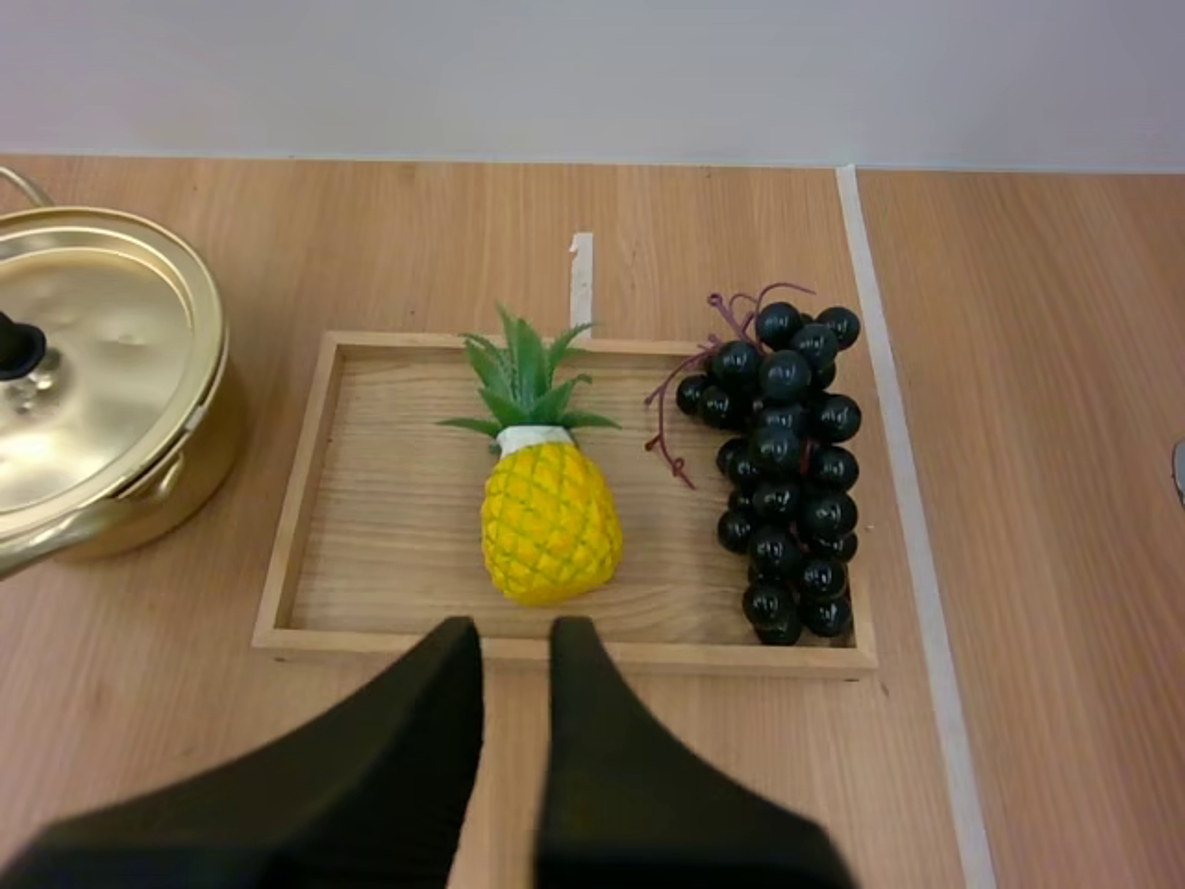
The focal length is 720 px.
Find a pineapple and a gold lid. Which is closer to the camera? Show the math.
Pineapple: pixel (548, 517), depth ~ 27.8 cm
Gold lid: pixel (117, 291), depth ~ 31.8 cm
Compare the depths: 27.8 < 31.8
Closer: pineapple
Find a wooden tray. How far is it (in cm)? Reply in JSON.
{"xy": [376, 554], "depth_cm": 33.0}
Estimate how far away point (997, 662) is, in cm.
31.8
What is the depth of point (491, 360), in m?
0.314
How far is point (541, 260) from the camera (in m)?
0.417
